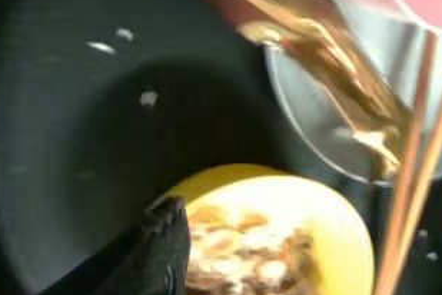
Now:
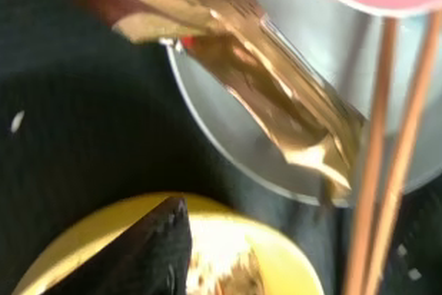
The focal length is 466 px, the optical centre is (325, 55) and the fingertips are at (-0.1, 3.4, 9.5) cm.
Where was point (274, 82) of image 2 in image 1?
[351, 80]
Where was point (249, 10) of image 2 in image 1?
[339, 24]
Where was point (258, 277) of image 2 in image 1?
[310, 236]
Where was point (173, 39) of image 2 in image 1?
[277, 42]
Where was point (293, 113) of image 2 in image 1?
[364, 105]
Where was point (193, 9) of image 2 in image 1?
[298, 20]
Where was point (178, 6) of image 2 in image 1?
[288, 17]
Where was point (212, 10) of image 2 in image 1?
[313, 22]
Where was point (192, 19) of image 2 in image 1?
[296, 27]
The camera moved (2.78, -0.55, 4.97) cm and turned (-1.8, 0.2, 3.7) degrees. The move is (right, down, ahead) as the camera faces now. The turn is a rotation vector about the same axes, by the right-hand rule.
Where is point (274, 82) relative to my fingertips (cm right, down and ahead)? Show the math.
Match in image 1: (351, 80)
Lens distortion: small
Without the rotation = (351, 80) rotated by (1.8, -0.2, -3.7) degrees = (350, 64)
Shift in x = 350 − 274 = 76 px
Pixels from centre = 350 − 325 = 25 px
Depth = (focal length × move right − pixels from centre × move ahead) / shift = (466 × 2.78 − 25 × 4.97) / 76 = (1295.48 − 124.25) / 76 = 1171.23 / 76 = 15.4 cm
Right of the camera = (x − centre x) × depth / focal length = (274 − 325) × 15.4 / 466 = -1.7 cm
Down from the camera = (y − centre y) × depth / focal length = (82 − 55) × 15.4 / 466 = 0.9 cm
From the fingertips = (right, down, depth) − fingertips = (-1.7, 0.9, 15.4) − (-0.1, 3.4, 9.5) = (-1.6, -2.5, 5.9) cm
Between the fingers? no
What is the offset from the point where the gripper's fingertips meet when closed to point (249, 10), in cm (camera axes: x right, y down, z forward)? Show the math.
Match in image 1: (339, 24)
Lens distortion: small
Without the rotation = (339, 24) rotated by (1.8, -0.2, -3.7) degrees = (335, 8)
Shift in x = 335 − 249 = 86 px
Pixels from centre = 335 − 325 = 10 px
Depth = (focal length × move right − pixels from centre × move ahead) / shift = (466 × 2.78 − 10 × 4.97) / 86 = (1295.48 − 49.7) / 86 = 1245.78 / 86 = 14.5 cm
Right of the camera = (x − centre x) × depth / focal length = (249 − 325) × 14.5 / 466 = -2.4 cm
Down from the camera = (y − centre y) × depth / focal length = (10 − 55) × 14.5 / 466 = -1.4 cm
From the fingertips = (right, down, depth) − fingertips = (-2.4, -1.4, 14.5) − (-0.1, 3.4, 9.5) = (-2.3, -4.8, 5.0) cm
Between the fingers? no
